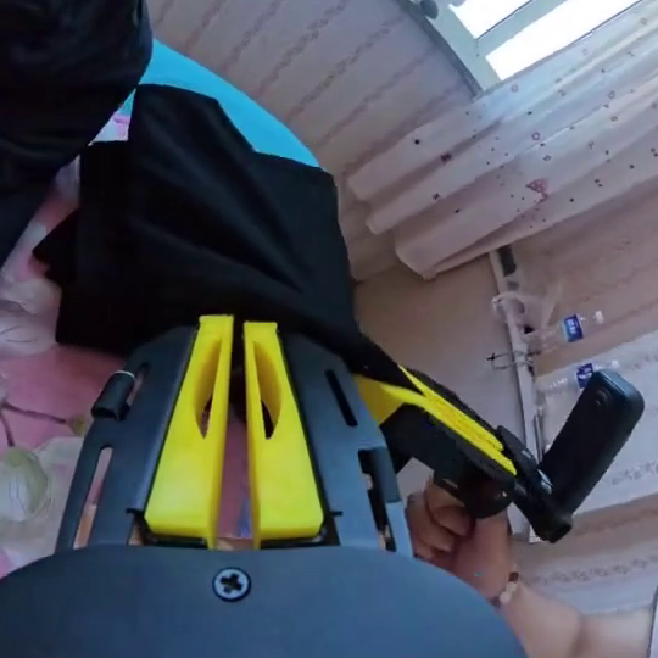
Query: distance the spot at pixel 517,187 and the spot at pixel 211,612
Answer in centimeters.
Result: Roughly 124.1 cm.
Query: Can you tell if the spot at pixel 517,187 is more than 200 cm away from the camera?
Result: No.
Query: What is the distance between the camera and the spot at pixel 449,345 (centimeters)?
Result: Roughly 122.3 cm.
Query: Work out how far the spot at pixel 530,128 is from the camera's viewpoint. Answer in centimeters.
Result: Roughly 84.8 cm.
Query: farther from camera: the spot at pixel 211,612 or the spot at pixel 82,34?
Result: The spot at pixel 82,34.
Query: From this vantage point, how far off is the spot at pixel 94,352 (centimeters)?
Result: Roughly 22.2 cm.
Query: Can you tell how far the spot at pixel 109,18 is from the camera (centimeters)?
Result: Roughly 15.2 cm.
